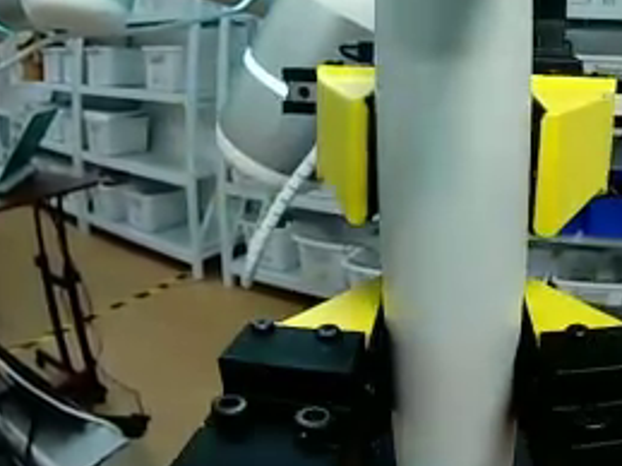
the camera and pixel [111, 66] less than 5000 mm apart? Yes.
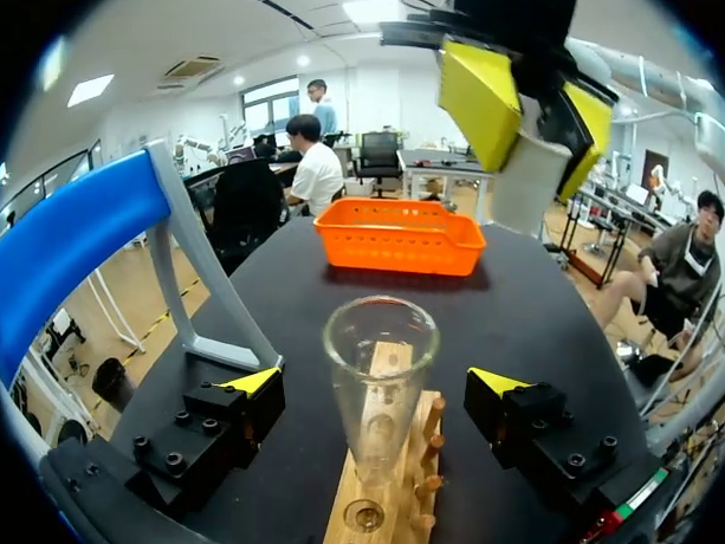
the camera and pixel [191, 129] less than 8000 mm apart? Yes.
